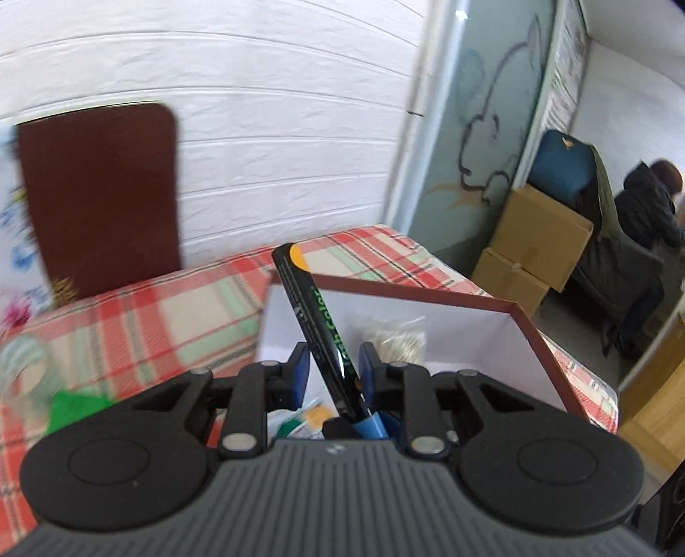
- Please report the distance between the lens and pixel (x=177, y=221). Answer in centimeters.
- Depth: 39.3 cm.
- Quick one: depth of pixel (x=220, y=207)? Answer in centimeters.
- About 45.8 cm.
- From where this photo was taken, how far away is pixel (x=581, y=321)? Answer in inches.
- I'd say 57.6 in.
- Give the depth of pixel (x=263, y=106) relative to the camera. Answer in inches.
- Estimated at 16.2 in.
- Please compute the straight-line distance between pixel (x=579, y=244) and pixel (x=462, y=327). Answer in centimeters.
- About 99.6 cm apart.
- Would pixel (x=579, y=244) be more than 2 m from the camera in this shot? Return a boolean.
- false
